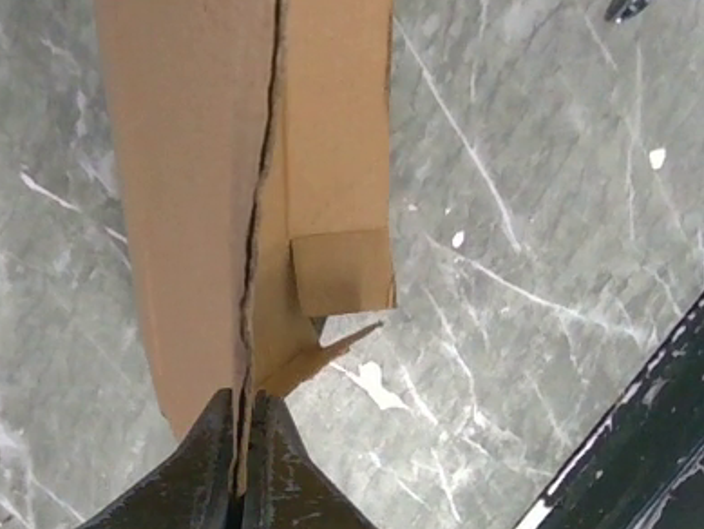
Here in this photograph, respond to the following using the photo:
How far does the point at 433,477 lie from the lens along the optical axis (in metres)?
0.417

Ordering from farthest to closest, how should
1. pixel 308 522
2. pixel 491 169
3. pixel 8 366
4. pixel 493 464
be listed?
pixel 493 464, pixel 491 169, pixel 8 366, pixel 308 522

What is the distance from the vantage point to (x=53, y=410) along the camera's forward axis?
0.355 metres

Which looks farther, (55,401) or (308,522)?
(55,401)

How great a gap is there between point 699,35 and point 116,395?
12.69 inches

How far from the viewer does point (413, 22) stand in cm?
35.0

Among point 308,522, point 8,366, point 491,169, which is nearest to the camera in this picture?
point 308,522

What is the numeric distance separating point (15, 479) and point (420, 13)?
0.286 metres

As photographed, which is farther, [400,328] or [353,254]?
[400,328]

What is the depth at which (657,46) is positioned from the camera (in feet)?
1.253

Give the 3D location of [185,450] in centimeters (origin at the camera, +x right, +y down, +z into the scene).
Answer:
(-2.3, 2.6, 10.6)

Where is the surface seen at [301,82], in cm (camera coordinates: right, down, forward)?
(-2.2, -7.5, 33.0)

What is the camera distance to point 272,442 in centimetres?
10.9

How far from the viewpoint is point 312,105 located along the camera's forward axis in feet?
1.100

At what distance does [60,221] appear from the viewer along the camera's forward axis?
0.333m

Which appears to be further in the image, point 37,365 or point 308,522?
point 37,365

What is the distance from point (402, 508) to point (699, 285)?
0.195 meters

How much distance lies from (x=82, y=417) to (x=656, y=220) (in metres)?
0.299

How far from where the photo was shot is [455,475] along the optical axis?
42.0 cm

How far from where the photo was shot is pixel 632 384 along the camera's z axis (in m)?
0.432

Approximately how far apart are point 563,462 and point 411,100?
0.218 meters

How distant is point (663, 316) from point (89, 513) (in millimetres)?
313

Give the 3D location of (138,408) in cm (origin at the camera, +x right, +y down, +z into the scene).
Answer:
(-10.3, 6.9, 36.5)
